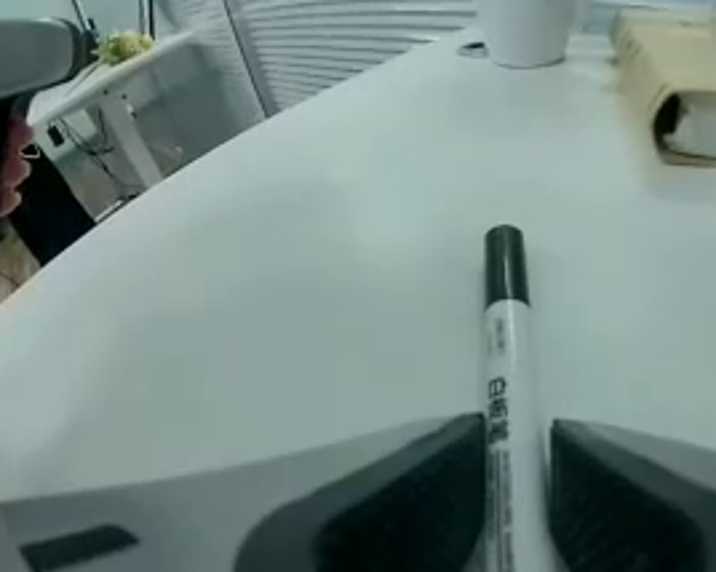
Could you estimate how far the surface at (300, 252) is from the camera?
21.7 centimetres or so.
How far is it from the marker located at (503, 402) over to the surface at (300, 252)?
Close to 13.2 centimetres.
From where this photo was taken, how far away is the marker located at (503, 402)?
Close to 12.0 centimetres.
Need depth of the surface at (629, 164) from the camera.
About 17.9 centimetres.
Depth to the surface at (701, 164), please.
I'd say 15.8 centimetres.
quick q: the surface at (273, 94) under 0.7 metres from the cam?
no
